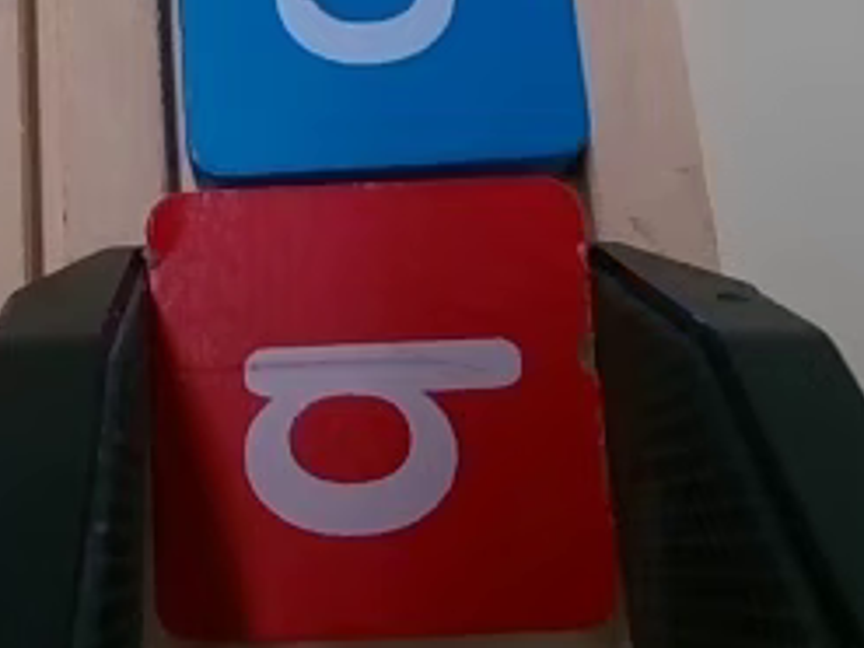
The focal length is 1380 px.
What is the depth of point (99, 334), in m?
0.080
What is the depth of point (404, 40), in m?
0.110
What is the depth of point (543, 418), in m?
0.096
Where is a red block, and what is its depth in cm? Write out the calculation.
Pixel: (376, 390)
Endpoints: (369, 183), (388, 635)
Apparent size = sqrt((388 - 369)**2 + (635 - 183)**2) = 452 px
Real size ~ 3.2 cm
Depth = focal length * real size / apparent size = 1380 * 3.2 / 452 = 9.8 cm
